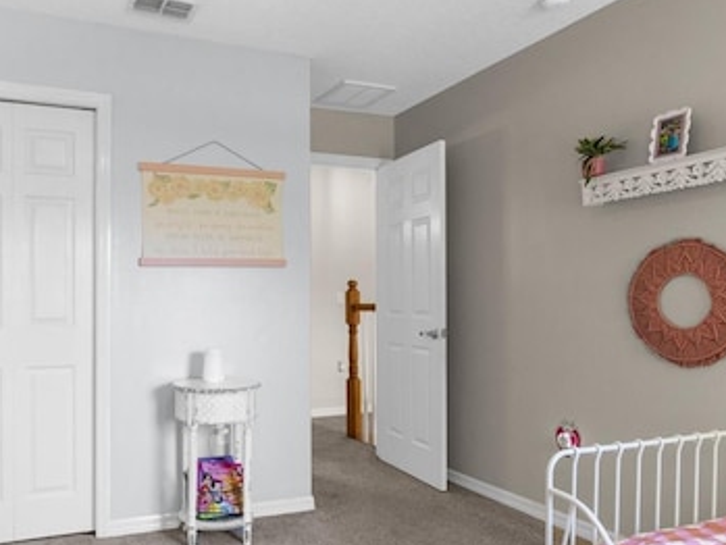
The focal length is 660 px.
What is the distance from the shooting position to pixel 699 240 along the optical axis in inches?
109

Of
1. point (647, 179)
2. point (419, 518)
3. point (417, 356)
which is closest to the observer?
point (647, 179)

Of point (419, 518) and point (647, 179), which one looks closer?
point (647, 179)

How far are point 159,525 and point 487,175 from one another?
2587mm

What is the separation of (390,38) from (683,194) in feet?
5.06

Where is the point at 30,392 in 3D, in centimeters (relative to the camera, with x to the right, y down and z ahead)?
(-156, 56, 288)

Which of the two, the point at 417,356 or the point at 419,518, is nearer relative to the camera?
the point at 419,518

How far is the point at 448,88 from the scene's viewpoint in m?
4.19

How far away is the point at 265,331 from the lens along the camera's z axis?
11.1 feet

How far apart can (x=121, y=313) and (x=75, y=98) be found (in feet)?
3.39

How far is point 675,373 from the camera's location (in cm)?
287

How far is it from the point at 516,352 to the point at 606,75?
4.68ft

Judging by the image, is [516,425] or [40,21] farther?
[516,425]

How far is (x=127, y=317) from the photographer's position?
3.05 m

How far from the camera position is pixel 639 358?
9.89ft

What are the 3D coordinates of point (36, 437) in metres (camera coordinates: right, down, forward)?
(-1.54, 0.78, 2.89)

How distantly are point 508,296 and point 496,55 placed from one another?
1.30 m

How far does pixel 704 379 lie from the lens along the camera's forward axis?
108 inches

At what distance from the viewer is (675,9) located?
9.54 feet

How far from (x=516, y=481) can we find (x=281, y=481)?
1.26 metres

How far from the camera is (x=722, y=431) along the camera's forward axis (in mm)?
2414

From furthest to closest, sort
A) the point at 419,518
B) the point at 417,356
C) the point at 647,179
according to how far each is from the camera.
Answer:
the point at 417,356 → the point at 419,518 → the point at 647,179

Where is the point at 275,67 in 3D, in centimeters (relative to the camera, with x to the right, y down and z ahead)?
(-47, -107, 348)
